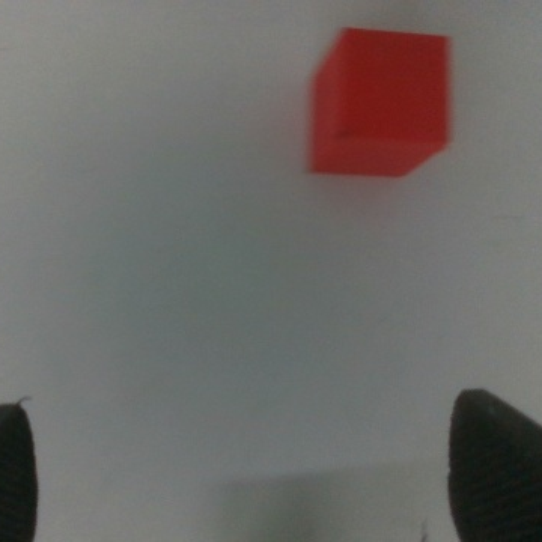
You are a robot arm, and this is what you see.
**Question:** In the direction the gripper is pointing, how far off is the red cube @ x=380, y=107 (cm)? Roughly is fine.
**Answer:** 20

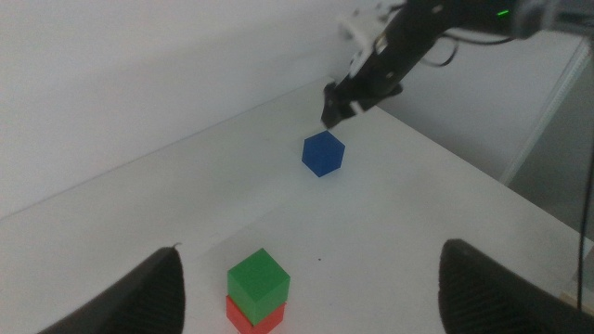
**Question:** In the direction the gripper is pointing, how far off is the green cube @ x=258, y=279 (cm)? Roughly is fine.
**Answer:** 29

